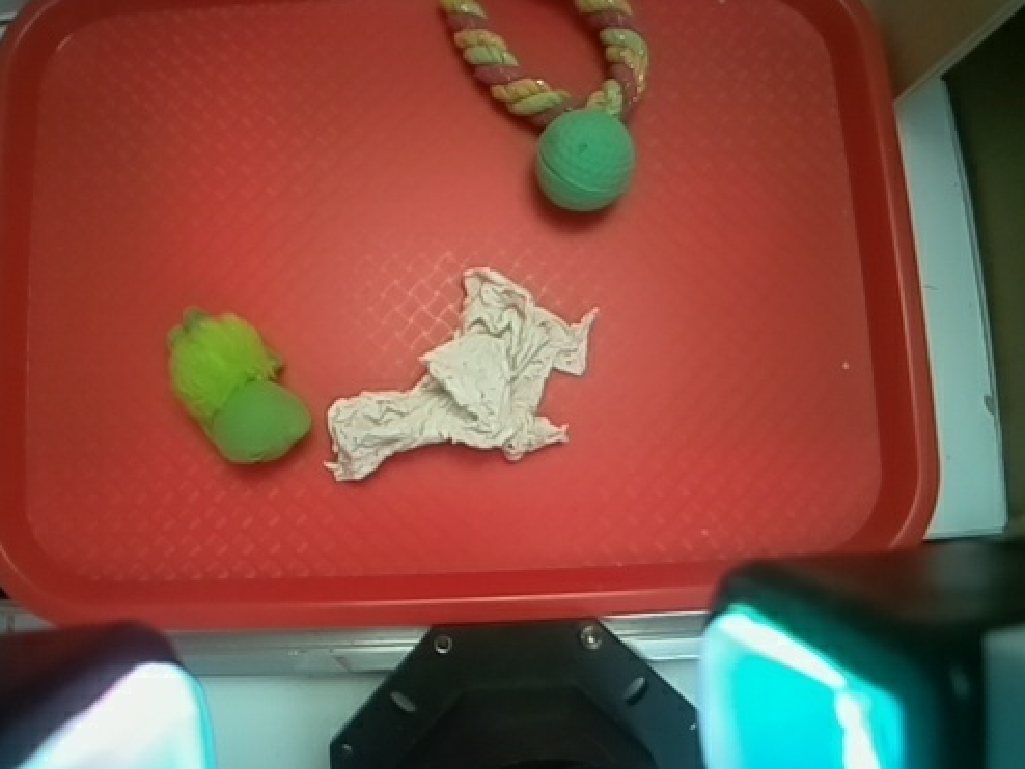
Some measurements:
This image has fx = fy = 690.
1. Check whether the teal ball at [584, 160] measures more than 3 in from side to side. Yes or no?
no
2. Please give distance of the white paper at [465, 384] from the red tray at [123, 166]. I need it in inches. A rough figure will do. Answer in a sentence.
It's about 7 in.
